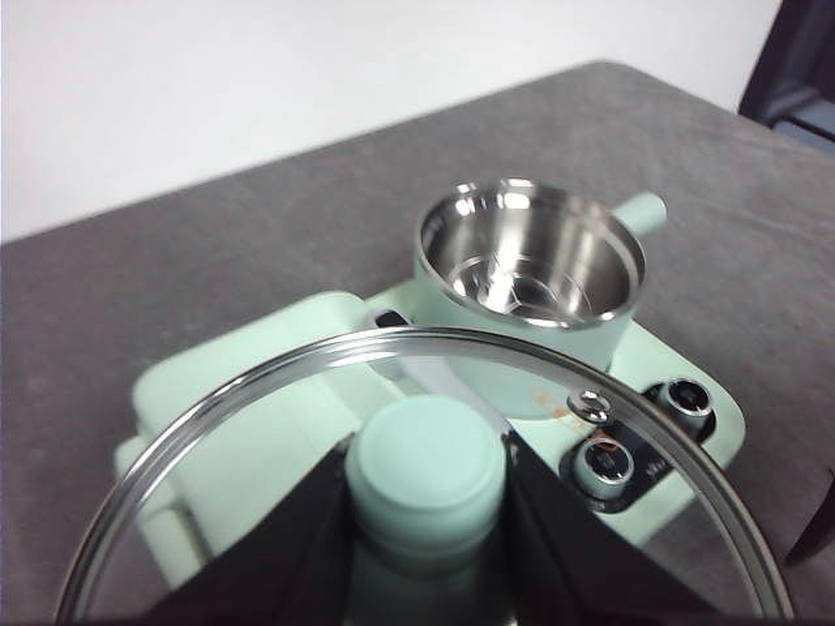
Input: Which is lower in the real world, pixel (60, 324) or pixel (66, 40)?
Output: Pixel (60, 324)
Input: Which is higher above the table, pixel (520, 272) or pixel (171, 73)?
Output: Pixel (171, 73)
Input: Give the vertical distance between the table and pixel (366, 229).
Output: About 0.0 centimetres
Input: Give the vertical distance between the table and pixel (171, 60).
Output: About 13.5 centimetres
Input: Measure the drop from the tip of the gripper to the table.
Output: About 28.0 centimetres
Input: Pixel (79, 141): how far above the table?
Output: About 7.6 centimetres
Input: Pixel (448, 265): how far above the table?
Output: About 11.5 centimetres
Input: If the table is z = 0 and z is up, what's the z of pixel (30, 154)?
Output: About 7.6 centimetres
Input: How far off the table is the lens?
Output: About 38.7 centimetres
